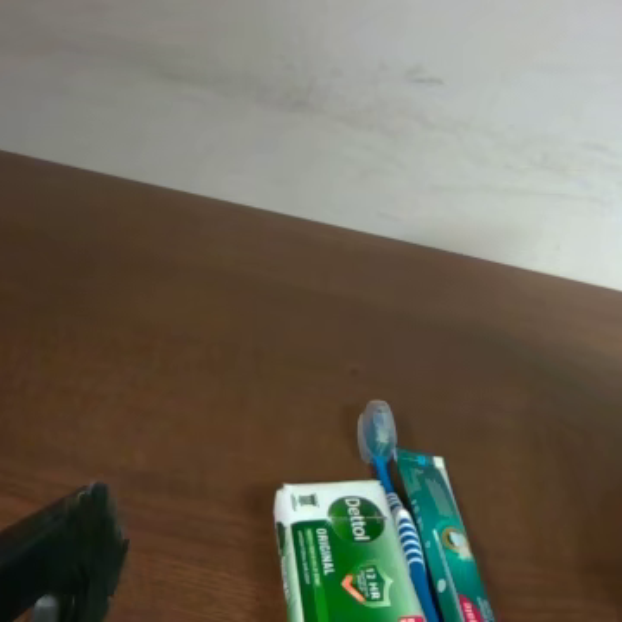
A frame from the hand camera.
- Am I closer to the teal toothpaste tube located at (453, 569) or to the blue toothbrush located at (377, 432)?
- The teal toothpaste tube
